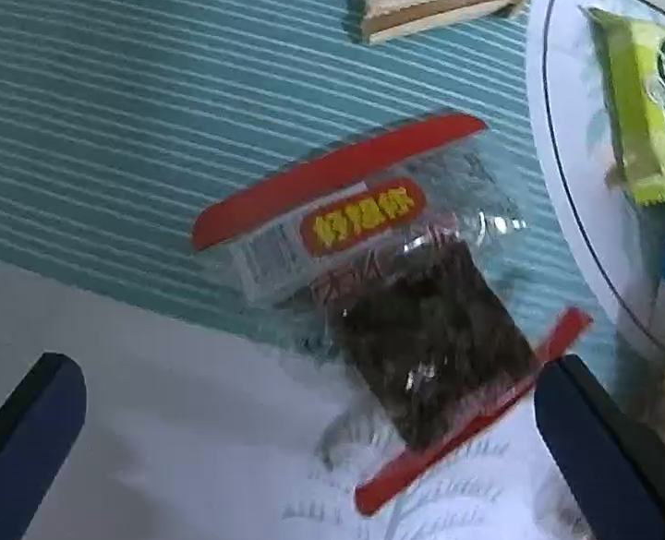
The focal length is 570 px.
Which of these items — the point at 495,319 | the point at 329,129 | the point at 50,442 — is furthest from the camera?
the point at 329,129

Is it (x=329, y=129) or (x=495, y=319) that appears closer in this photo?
(x=495, y=319)

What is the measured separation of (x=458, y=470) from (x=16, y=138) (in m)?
0.158

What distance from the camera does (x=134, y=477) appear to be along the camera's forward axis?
0.458 ft

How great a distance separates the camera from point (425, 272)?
0.138 metres

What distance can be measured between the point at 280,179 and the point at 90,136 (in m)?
0.055

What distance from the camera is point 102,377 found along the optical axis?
0.140 metres

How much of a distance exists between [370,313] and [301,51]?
78 millimetres

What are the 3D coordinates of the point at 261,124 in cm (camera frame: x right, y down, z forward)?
(-1.9, -4.0, 15.2)

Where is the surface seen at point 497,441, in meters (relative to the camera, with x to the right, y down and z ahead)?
(0.048, 0.051, 0.156)

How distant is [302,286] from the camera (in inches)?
5.79

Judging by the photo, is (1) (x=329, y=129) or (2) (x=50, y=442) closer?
(2) (x=50, y=442)

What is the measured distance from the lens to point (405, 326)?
0.134 metres

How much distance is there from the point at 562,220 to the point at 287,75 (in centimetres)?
9.4

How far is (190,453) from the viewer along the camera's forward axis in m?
0.143

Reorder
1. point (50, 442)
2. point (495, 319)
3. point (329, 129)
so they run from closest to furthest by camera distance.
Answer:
point (50, 442) → point (495, 319) → point (329, 129)

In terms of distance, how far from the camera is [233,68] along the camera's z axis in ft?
0.499

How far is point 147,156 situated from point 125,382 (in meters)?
0.061

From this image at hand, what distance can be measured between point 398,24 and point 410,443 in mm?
112

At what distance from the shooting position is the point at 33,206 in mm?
140

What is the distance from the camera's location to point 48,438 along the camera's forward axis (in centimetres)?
8.8

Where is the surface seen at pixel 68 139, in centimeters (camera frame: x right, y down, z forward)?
(-7.3, -3.5, 14.3)
